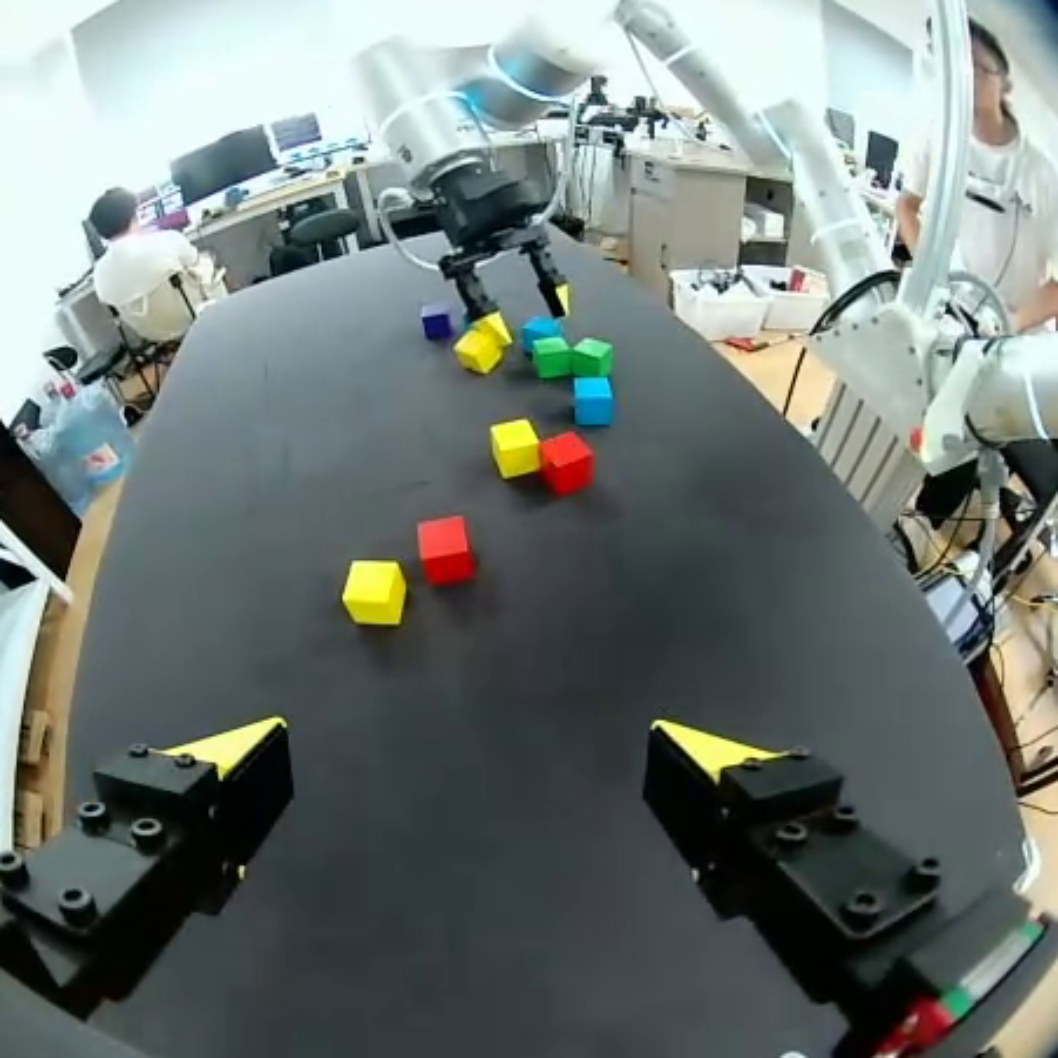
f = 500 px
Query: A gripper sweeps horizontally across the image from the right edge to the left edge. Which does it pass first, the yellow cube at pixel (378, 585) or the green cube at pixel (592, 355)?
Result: the green cube
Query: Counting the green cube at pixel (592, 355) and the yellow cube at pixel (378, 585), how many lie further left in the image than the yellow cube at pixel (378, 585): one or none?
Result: none
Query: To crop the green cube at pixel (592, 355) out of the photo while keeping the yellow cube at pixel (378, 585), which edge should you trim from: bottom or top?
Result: top
